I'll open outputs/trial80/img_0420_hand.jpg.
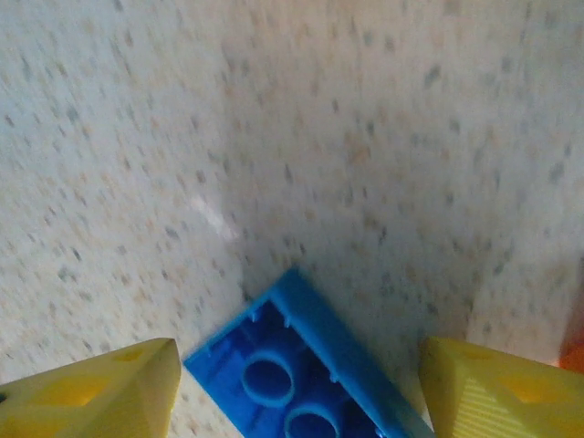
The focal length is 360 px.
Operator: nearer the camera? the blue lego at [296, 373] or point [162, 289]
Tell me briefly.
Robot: It looks like the blue lego at [296, 373] is nearer.
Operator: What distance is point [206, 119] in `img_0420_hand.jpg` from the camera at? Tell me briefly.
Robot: The camera is 3.8 inches from point [206, 119] in `img_0420_hand.jpg`.
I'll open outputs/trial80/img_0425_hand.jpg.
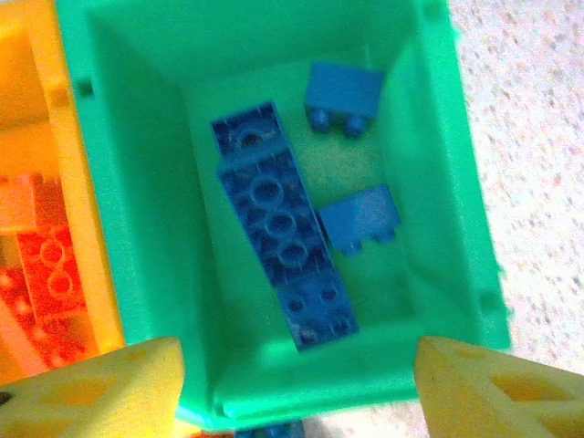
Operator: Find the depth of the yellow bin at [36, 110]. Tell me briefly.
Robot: About 6.9 inches from the camera.
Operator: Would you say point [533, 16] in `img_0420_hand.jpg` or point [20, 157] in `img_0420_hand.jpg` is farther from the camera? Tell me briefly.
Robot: Point [20, 157] in `img_0420_hand.jpg`, I'd say.
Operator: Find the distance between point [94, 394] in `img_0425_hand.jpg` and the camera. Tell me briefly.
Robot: About 2.8 inches from the camera.
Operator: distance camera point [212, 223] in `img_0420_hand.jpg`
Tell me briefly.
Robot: Roughly 4.1 inches.
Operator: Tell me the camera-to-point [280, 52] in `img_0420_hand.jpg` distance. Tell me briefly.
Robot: Depth: 3.5 inches.
